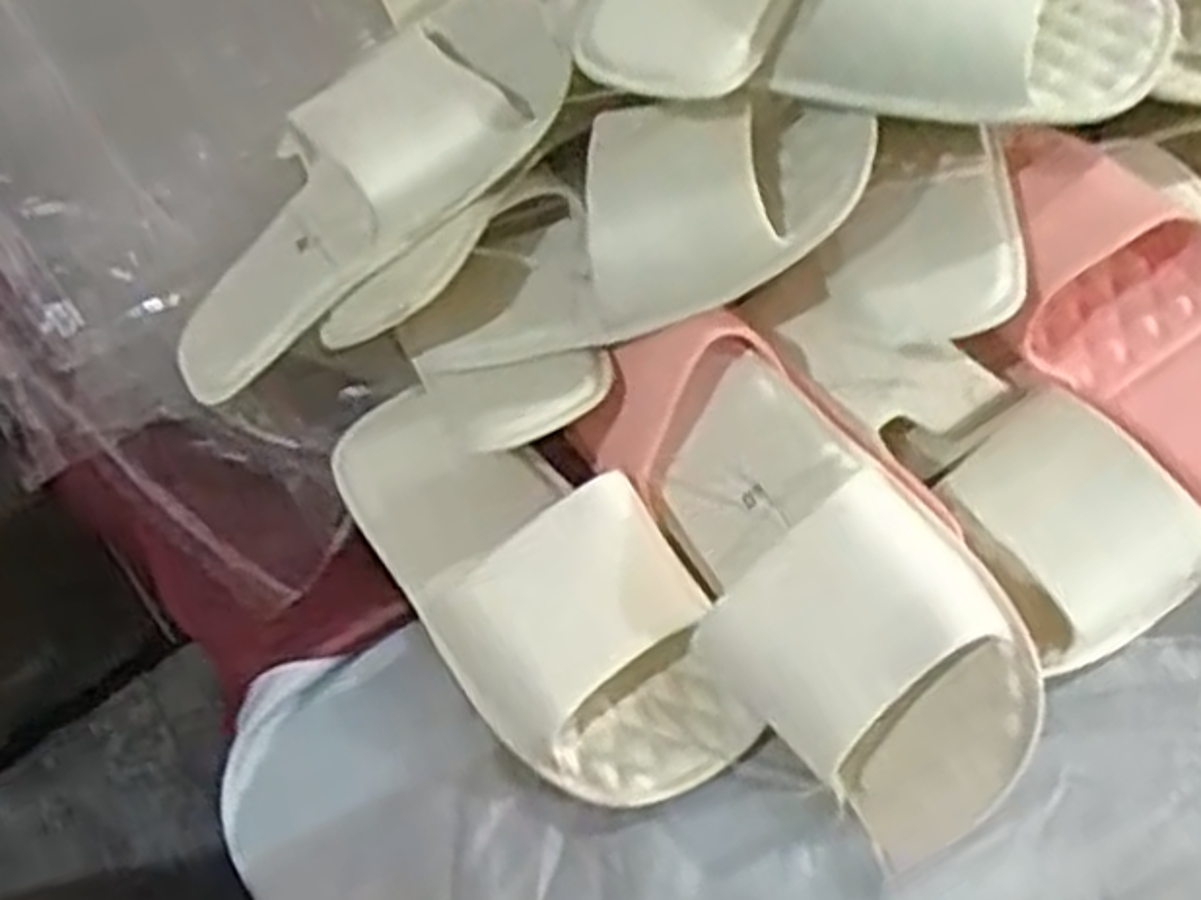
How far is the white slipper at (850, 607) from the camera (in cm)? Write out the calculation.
Edge pixels: (681, 442), (1005, 795)
Real size parallel to the image plane ≈ 18.6 cm
Size in the image = √((1005 − 681)² + (795 − 442)²) = 479 px
Focal length ≈ 1340 px
Depth = focal length × real size / size in the image = 1340 × 18.6 / 479 = 52.0 cm
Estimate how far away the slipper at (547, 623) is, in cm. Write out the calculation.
Edge pixels: (411, 388), (686, 791)
Real size parallel to the image plane ≈ 20.5 cm
Size in the image = √((686 − 411)² + (791 − 388)²) = 488 px
Depth = focal length × real size / size in the image = 1340 × 20.5 / 488 = 56.3 cm
